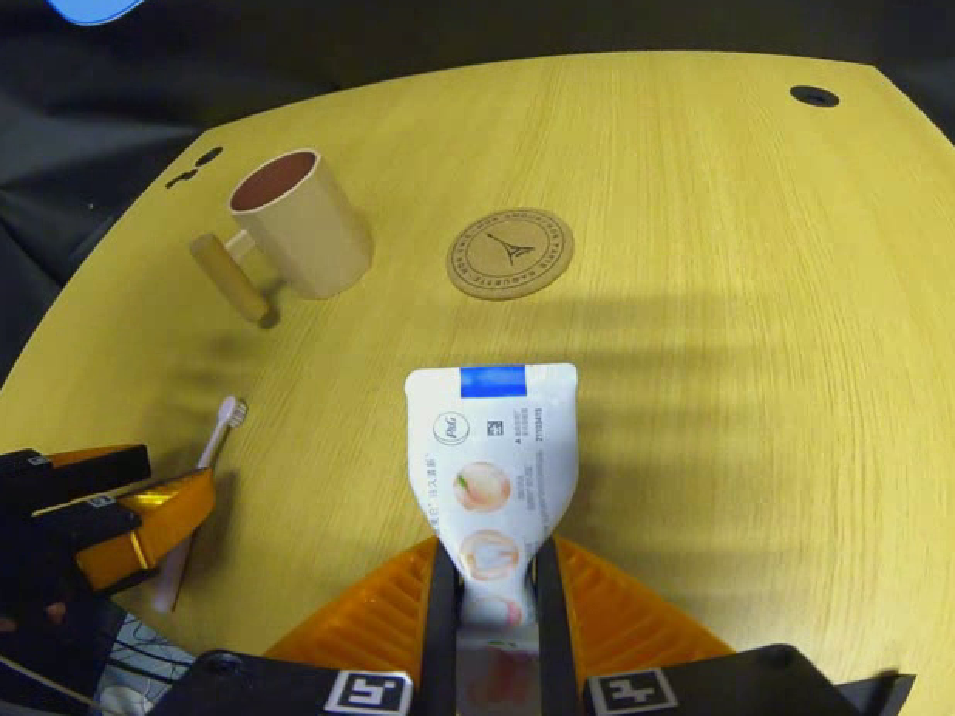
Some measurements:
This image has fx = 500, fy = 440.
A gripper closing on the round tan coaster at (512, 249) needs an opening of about 3.6 in.
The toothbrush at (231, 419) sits 12.2 in from the camera.
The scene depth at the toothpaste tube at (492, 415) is 5.2 in.
